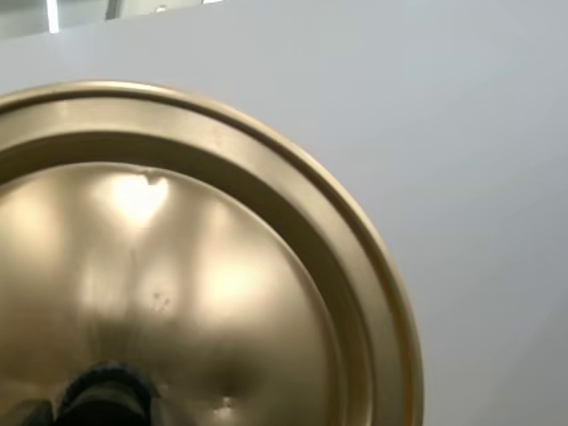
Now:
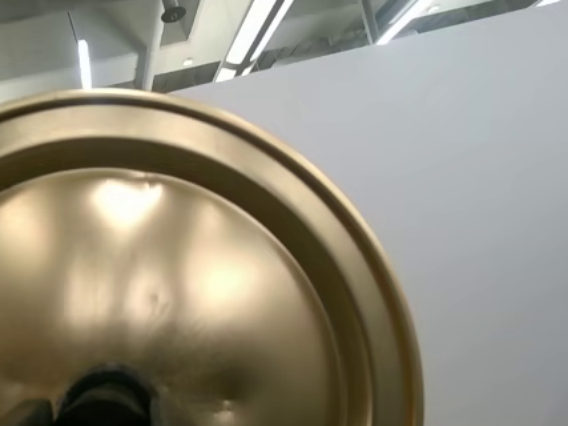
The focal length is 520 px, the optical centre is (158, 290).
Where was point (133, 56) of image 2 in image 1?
[104, 0]
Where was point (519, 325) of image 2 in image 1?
[489, 278]
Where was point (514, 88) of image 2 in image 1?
[503, 31]
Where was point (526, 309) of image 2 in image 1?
[497, 262]
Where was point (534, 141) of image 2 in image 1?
[518, 89]
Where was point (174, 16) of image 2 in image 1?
out of view
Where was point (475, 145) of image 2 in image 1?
[460, 90]
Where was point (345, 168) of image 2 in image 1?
[326, 107]
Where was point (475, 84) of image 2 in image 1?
[464, 24]
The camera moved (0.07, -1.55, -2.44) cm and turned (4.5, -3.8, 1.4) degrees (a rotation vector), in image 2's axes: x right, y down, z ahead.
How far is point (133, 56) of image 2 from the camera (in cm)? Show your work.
Match in image 1: (104, 0)
Lens distortion: small
Without the rotation = (104, 0) rotated by (-4.5, 3.8, -1.4) degrees = (134, 54)
Disparity in y = 54 − 56 = -2 px, too small to triangulate
Depth ≈ 342.3 cm
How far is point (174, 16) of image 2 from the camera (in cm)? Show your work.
Match in image 1: out of view, so can't triangulate
Depth ≈ 311.9 cm
